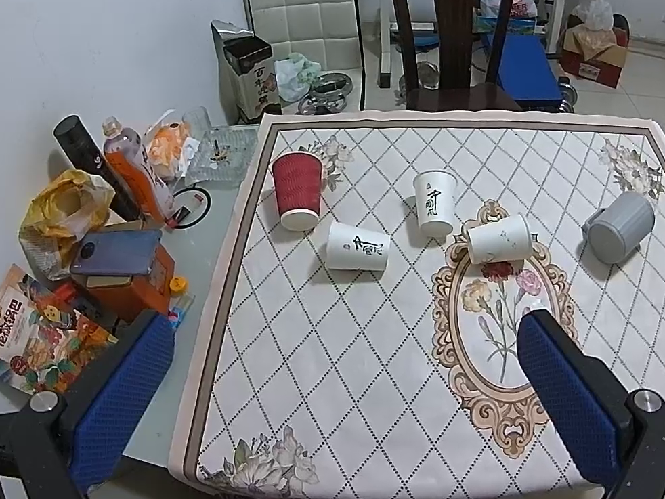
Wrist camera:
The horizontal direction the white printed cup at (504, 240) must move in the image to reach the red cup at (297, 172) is left.
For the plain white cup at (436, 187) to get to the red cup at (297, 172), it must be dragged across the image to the left.
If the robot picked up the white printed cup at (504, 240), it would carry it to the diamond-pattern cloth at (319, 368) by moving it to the left in the frame.
